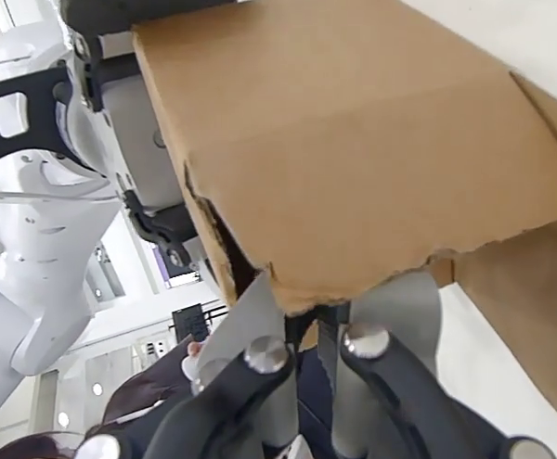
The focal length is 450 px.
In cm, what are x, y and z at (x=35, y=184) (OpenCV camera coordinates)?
(-16.7, -3.1, 32.0)

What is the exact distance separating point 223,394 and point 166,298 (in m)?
6.40

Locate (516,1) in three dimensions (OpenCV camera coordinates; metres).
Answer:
(0.052, -0.051, 0.091)

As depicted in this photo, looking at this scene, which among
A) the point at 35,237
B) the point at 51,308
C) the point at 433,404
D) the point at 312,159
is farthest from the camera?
the point at 51,308

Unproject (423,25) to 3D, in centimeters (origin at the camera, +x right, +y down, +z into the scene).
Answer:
(4.0, -5.7, 11.9)

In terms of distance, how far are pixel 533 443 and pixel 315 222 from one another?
54 mm

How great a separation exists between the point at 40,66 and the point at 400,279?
0.24m

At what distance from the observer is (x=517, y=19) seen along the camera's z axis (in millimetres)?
92

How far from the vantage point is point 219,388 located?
82 millimetres

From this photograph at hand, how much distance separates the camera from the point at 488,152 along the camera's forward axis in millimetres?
89

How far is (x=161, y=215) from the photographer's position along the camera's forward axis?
7.58 inches

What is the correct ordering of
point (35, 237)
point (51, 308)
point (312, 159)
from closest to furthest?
point (312, 159)
point (35, 237)
point (51, 308)

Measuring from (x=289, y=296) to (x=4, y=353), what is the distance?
513mm

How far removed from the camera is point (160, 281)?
6191 millimetres

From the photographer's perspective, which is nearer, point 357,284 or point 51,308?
point 357,284

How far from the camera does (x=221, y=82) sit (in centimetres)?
10.9

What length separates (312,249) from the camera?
0.09 metres

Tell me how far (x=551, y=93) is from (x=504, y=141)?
0.02 metres

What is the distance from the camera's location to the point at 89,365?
6.02 meters

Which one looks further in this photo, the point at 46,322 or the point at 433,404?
the point at 46,322

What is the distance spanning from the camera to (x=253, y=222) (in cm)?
8.7

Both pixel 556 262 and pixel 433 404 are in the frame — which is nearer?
pixel 433 404
